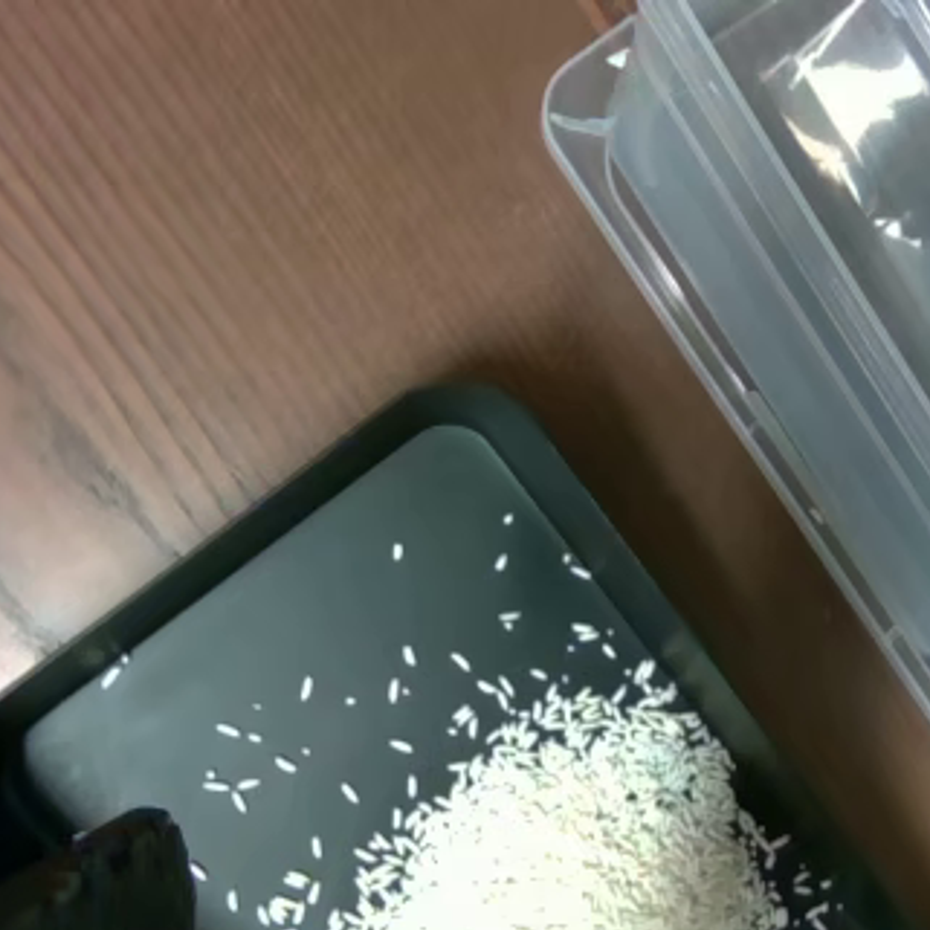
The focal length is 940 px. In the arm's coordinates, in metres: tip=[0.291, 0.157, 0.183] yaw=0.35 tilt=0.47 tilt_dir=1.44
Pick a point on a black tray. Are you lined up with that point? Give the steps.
Black tray: at (91, 743)
Spot straight below the gripper: (447, 610)
Offset right in the image ≈ -0.102 m
Offset up in the image ≈ -0.036 m
Image right, in the arm's axes = (cos(yaw), sin(yaw)) = (cos(0.35), sin(0.35)) = (0.939, 0.343)
Image up, in the arm's axes = (-sin(yaw), cos(yaw)) = (-0.343, 0.939)
Move = offset right · image right + offset up · image up = -0.102 · (0.939, 0.343) + (-0.036) · (-0.343, 0.939) = (-0.083, -0.069) m
Target = tip + move = (0.291, 0.157) + (-0.083, -0.069) = (0.208, 0.088) m
Length of the move = √((-0.083)² + (-0.069)²) = 0.108 m
Lined up (within 0.02 m)? 0.108 ≥ 0.02, so no
